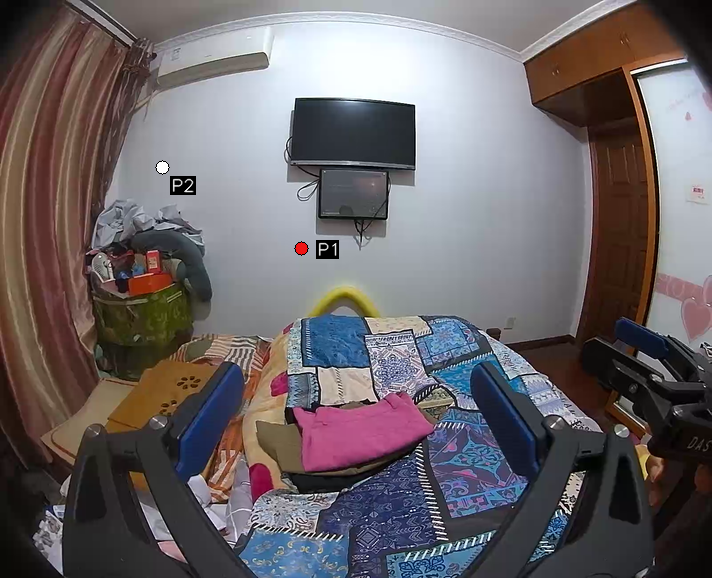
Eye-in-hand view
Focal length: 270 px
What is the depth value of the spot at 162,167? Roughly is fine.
139 centimeters
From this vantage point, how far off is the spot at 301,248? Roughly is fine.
163 centimeters
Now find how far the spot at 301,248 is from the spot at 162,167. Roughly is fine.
118 centimeters
